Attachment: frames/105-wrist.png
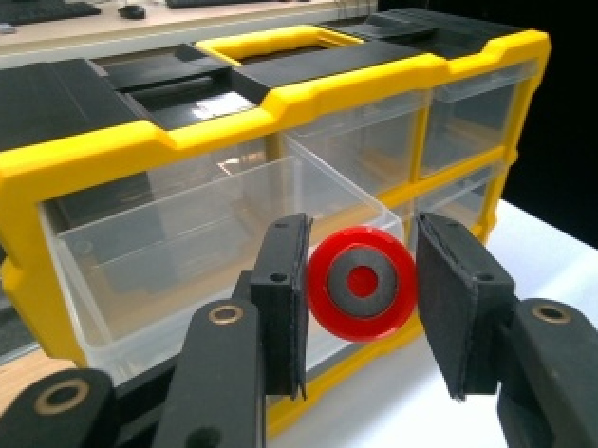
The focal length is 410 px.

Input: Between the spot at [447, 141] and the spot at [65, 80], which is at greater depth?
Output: The spot at [447, 141]
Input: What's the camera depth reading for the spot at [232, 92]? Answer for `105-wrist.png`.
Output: Around 9.8 inches
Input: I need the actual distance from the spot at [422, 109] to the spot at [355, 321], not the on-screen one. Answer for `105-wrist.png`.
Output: Around 9.3 inches
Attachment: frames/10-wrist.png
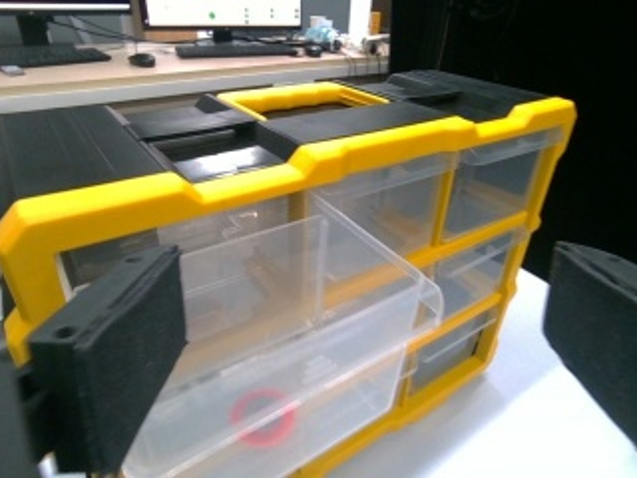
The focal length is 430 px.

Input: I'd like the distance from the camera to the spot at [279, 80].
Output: Around 55.4 inches
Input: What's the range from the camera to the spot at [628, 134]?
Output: Around 38.9 inches
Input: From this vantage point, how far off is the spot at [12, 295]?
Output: Around 6.4 inches
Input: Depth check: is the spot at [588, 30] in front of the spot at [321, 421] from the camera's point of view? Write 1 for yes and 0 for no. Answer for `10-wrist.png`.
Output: 0
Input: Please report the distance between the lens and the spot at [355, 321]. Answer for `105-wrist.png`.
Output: Around 3.8 inches
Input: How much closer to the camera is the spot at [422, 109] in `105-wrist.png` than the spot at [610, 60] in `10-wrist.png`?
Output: 27.1 inches
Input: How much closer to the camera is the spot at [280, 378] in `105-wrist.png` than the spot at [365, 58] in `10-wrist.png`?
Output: 58.6 inches
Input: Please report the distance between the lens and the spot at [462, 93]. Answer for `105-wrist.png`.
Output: Around 11.3 inches
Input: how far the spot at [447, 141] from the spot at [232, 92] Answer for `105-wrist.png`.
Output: Around 7.0 inches
